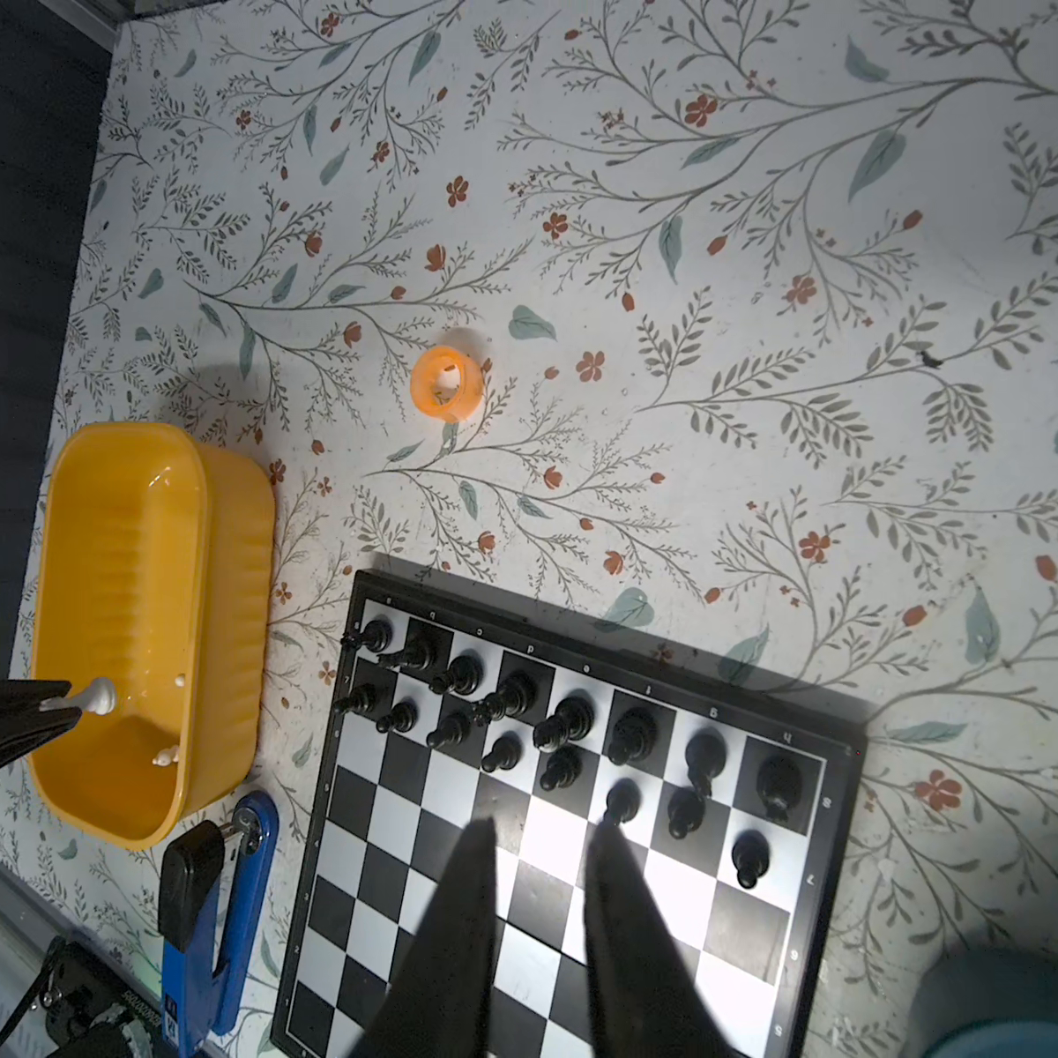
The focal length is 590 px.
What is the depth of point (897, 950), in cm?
25.2
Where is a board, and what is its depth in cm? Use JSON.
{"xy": [398, 799], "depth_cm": 34.0}
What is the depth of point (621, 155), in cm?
32.2
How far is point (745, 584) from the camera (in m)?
0.285
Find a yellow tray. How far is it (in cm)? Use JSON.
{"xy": [157, 526], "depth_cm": 46.0}
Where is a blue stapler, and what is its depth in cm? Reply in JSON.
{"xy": [198, 979], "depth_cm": 37.5}
